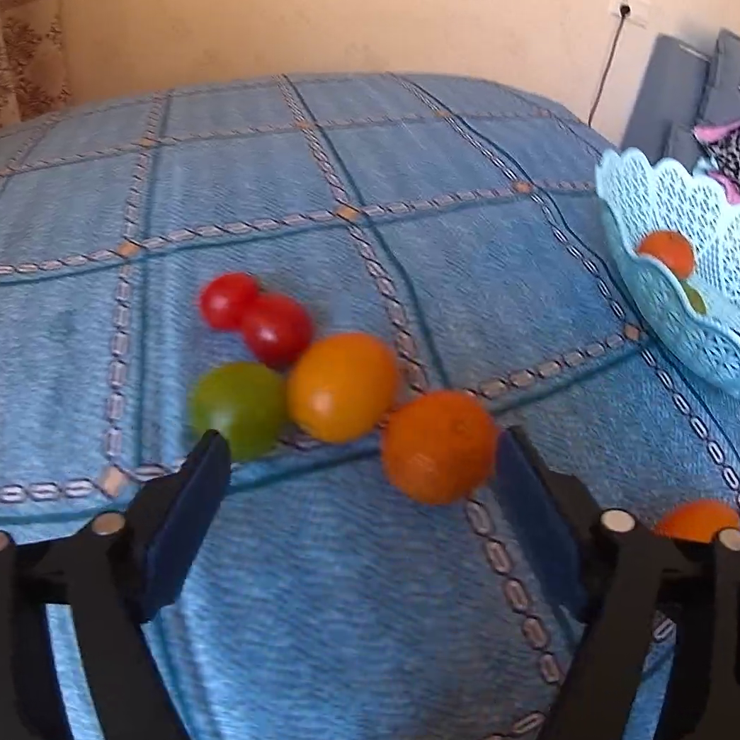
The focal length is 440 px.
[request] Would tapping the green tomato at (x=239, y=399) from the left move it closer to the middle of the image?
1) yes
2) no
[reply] 1
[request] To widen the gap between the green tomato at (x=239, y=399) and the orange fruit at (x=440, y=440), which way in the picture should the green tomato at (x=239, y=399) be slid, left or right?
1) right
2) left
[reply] 2
